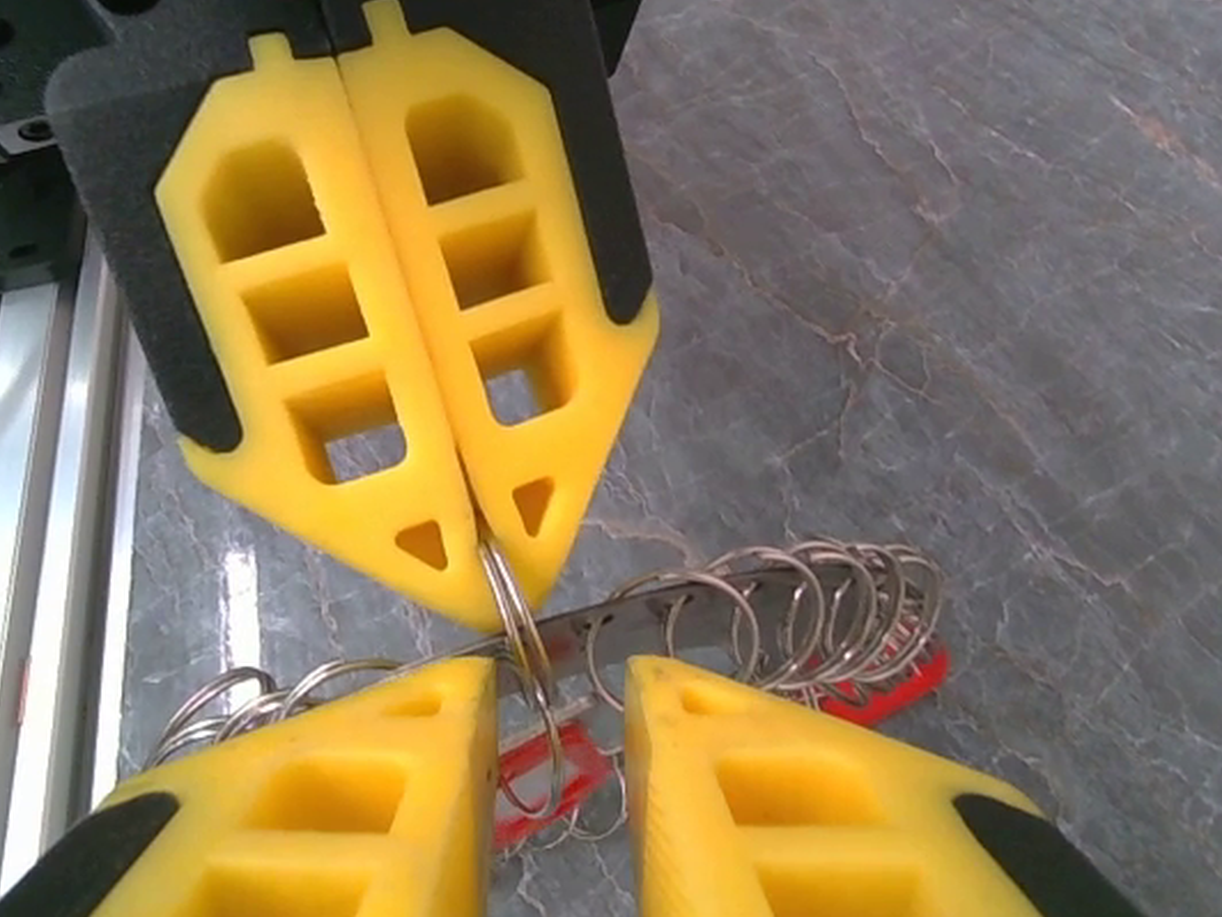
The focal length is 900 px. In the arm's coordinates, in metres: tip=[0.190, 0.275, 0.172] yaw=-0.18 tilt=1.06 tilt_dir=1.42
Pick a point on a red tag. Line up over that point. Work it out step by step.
Red tag: pixel (513, 823)
Going straight down, the gripper lands at: (604, 866)
Offset right in the picture ≈ -0.022 m
Offset up in the picture ≈ 0.009 m
Picture right, in the arm's axes = (cos(yaw), sin(yaw)) = (cos(-0.18), sin(-0.18)) = (0.984, -0.179)
Picture up, in the arm's axes = (-sin(yaw), cos(yaw)) = (0.179, 0.984)
Move = offset right · picture right + offset up · picture up = -0.022 · (0.984, -0.179) + 0.009 · (0.179, 0.984) = (-0.020, 0.013) m
Goal = tip + move = (0.190, 0.275) + (-0.020, 0.013) = (0.170, 0.288) m
Distance to move = √((-0.020)² + 0.013²) = 0.024 m
Lined up before the move (within 0.02 m)? 0.024 ≥ 0.02, so no
